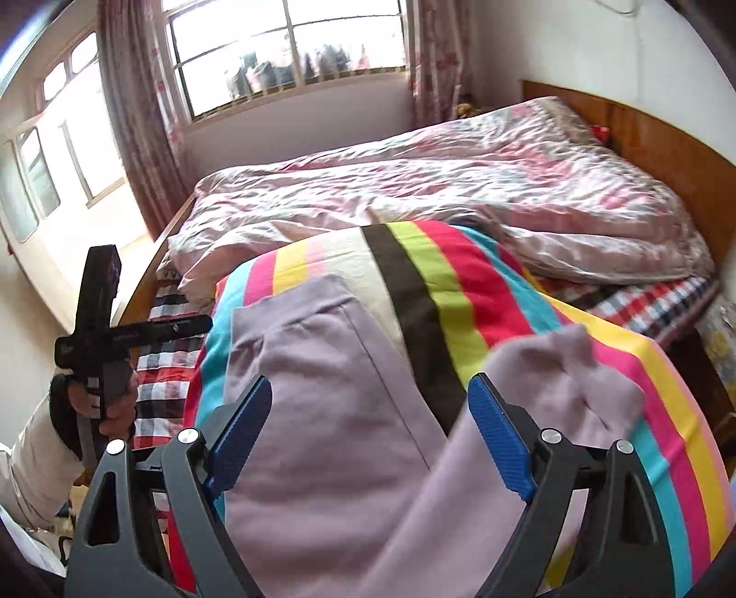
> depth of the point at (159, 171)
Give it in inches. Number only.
53
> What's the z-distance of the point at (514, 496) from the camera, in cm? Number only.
15
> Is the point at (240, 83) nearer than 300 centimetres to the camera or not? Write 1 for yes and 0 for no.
1
